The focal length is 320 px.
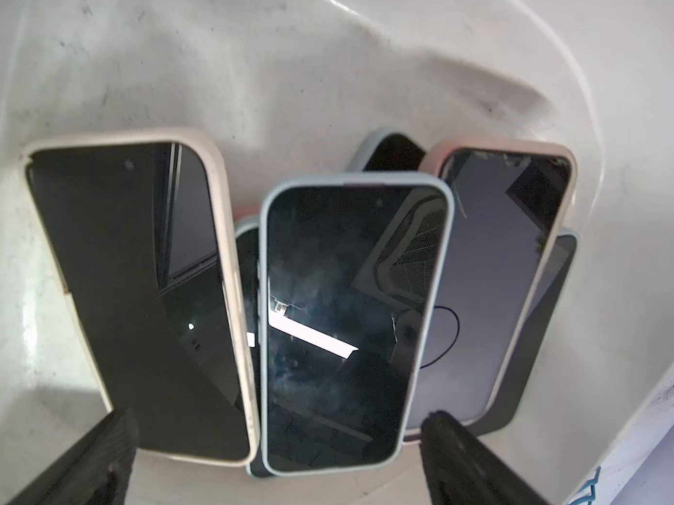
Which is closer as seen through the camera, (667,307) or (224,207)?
(224,207)

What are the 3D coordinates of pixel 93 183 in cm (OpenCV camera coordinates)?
(-8.2, -2.2, 9.8)

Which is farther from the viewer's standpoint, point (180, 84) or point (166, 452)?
point (166, 452)

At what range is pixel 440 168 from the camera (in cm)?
14.1

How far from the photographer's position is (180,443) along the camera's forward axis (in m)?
0.151

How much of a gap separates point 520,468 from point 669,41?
0.813ft

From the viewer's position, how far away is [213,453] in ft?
0.506

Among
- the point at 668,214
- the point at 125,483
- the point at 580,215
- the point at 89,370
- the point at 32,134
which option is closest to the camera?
the point at 125,483

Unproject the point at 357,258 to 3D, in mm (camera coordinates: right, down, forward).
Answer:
(7, 2, 129)

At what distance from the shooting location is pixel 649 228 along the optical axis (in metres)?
0.226

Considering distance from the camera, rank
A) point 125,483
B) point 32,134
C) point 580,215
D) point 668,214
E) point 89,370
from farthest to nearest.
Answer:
point 580,215 > point 668,214 > point 89,370 > point 32,134 > point 125,483

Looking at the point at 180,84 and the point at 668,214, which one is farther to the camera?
the point at 668,214

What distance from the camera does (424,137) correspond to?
17.9 cm

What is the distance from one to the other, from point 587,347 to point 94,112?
12.14 inches

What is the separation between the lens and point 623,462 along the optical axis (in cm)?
56.9

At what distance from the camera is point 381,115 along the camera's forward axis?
163 millimetres

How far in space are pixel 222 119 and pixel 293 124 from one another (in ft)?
0.105

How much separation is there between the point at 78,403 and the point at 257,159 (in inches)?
5.75

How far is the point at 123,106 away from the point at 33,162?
0.119 feet

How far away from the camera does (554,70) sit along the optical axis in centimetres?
16.5

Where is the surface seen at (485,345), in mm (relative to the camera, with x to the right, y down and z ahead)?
(78, 47, 193)

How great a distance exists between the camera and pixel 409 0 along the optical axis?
0.133 m

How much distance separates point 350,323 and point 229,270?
0.056 m
